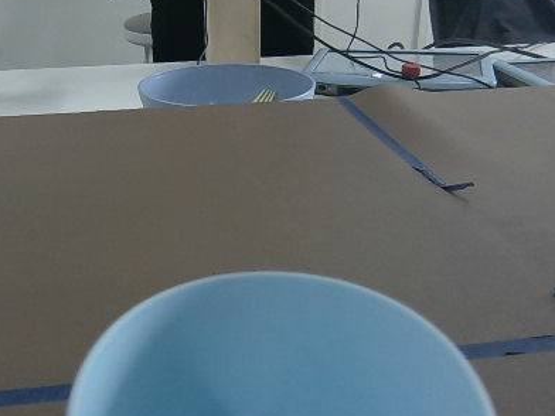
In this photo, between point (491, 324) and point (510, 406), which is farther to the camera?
point (491, 324)

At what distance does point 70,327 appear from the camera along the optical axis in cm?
29.6

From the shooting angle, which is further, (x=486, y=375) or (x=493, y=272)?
(x=493, y=272)

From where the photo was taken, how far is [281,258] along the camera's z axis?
361 mm

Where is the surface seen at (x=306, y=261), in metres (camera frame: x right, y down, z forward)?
(0.015, 0.029, 0.358)

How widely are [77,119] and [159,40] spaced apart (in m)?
0.884

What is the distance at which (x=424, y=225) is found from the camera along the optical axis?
0.401 m

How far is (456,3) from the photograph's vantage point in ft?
5.619

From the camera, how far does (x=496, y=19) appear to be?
1.646m

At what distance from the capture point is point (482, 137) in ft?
1.800

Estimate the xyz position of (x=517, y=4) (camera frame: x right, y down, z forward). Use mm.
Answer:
(571, -486, 1631)

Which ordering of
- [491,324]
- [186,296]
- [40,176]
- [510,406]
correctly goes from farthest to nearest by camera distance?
[40,176]
[491,324]
[510,406]
[186,296]

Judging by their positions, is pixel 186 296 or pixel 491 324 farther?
pixel 491 324

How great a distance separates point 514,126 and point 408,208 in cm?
20.5

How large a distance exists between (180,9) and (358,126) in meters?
0.857

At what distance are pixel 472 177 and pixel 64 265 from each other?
284 mm

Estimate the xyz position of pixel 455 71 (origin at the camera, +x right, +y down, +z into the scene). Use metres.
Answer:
(0.277, -0.215, 1.063)

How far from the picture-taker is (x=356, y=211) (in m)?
0.418

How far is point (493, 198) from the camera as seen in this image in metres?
0.440

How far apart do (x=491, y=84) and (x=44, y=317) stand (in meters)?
0.853

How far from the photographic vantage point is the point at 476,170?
0.484 meters

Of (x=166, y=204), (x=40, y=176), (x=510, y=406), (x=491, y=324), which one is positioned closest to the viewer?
(x=510, y=406)

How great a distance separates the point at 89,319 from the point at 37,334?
0.025 meters
